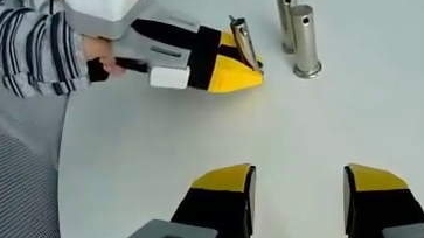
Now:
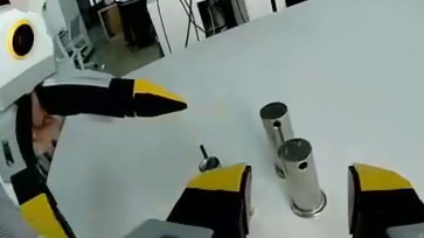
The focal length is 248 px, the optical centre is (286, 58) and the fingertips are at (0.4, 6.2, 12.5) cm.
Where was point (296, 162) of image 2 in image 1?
[299, 17]
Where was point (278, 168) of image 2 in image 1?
[285, 46]
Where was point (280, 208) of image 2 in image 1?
[285, 74]
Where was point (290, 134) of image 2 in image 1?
[296, 3]
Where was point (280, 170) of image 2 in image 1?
[287, 47]
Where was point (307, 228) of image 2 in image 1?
[306, 88]
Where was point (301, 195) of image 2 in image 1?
[302, 58]
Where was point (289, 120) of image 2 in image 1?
out of view
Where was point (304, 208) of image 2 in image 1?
[303, 69]
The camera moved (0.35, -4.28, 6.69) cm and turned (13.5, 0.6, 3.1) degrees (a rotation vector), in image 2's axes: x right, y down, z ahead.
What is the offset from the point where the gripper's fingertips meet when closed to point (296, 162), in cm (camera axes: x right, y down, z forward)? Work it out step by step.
Match in image 1: (299, 17)
Lens distortion: too large to triangulate
Estimated depth ≈ 12.5 cm
Right of the camera ≈ 0.5 cm
Down from the camera ≈ 5.7 cm
Offset = (right, down, depth) − fingertips = (0.5, 5.7, 12.5) − (0.4, 6.2, 12.5) = (0.1, -0.5, 0.0) cm
Would closing now pinch that exact spot? yes
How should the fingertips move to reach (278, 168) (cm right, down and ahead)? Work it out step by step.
Match in image 1: (285, 46)
Lens distortion: too large to triangulate
Estimated depth ≈ 19.0 cm
Right of the camera ≈ -0.6 cm
Down from the camera ≈ 9.1 cm
Offset = (right, down, depth) − fingertips = (-0.6, 9.1, 19.0) − (0.4, 6.2, 12.5) = (-1.0, 2.9, 6.5) cm
Would closing now pinch that exact spot? no
